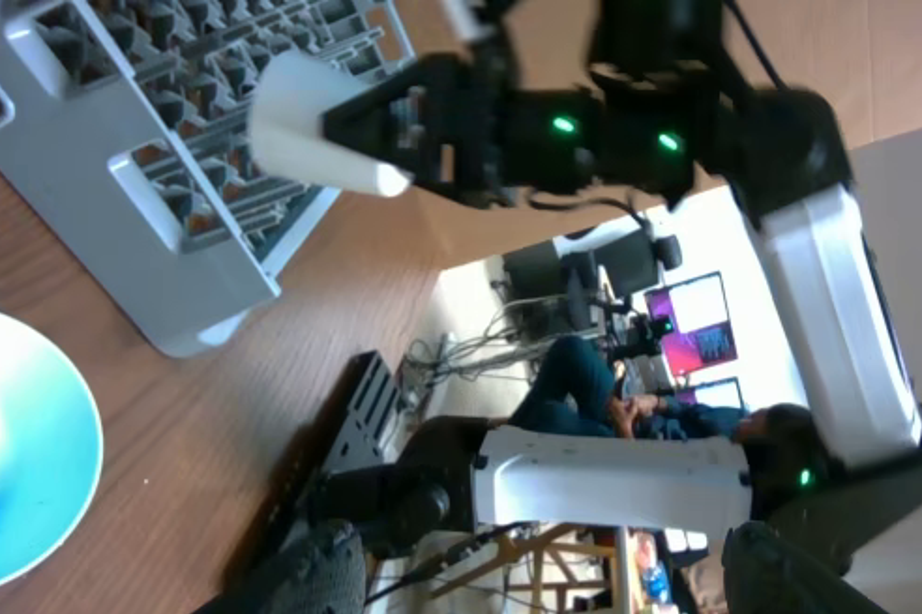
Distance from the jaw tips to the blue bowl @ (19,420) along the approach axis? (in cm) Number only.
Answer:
17.4
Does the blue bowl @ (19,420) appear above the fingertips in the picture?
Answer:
yes
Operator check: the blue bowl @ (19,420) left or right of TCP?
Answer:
left
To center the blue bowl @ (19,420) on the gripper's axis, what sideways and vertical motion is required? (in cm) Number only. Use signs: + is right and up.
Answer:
(-25.4, -9.3)
